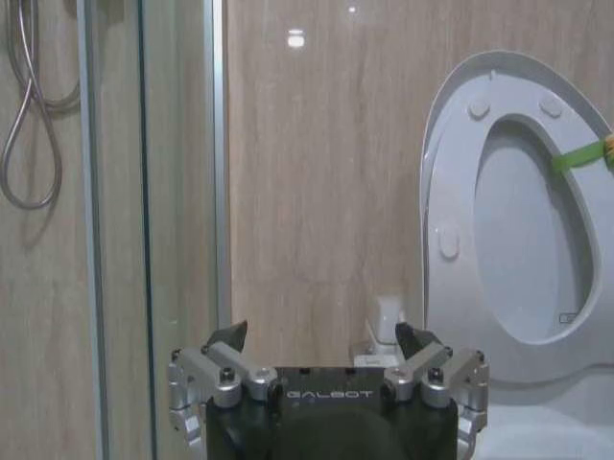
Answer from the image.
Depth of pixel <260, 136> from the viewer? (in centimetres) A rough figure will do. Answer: ~82 cm
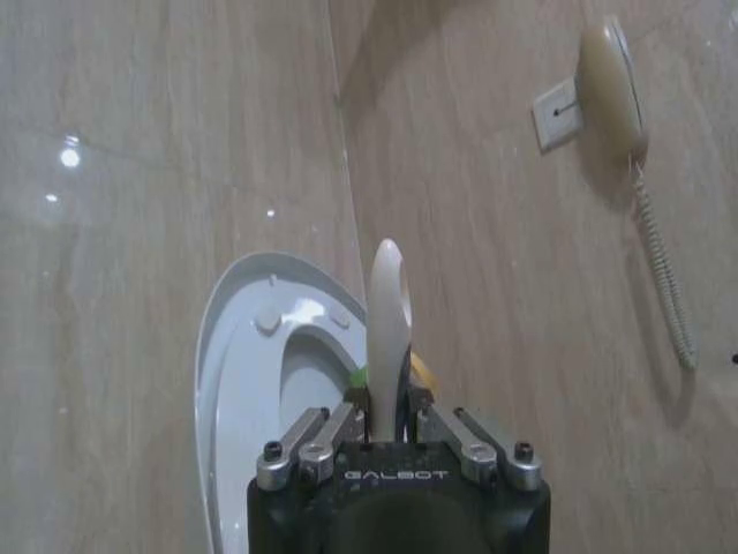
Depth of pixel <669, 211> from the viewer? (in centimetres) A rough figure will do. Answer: ~66 cm
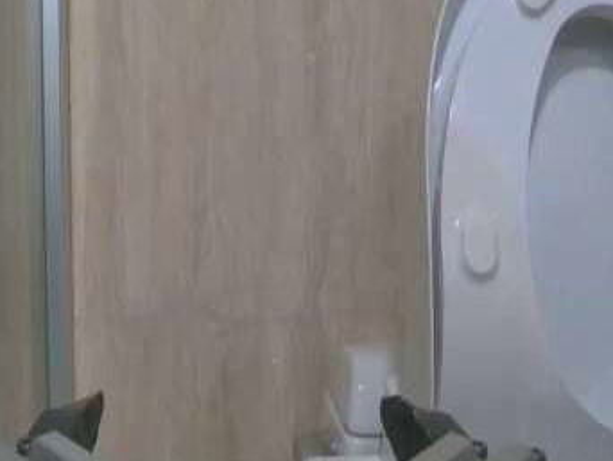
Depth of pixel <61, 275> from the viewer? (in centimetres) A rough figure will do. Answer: ~76 cm
